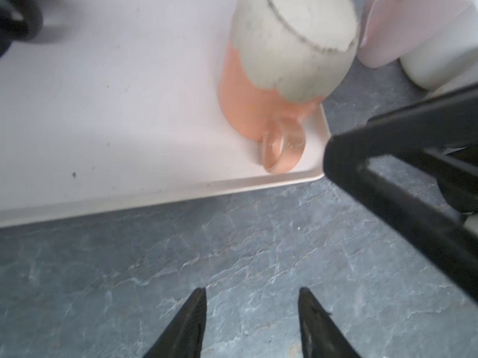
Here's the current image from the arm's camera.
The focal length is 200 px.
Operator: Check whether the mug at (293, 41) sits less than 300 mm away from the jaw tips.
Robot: Yes
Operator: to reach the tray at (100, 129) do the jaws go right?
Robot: No
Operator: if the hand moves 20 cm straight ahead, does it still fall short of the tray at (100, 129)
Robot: No
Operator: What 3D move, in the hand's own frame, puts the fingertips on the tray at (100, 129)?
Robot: Left 115 mm, up 52 mm, forward 95 mm
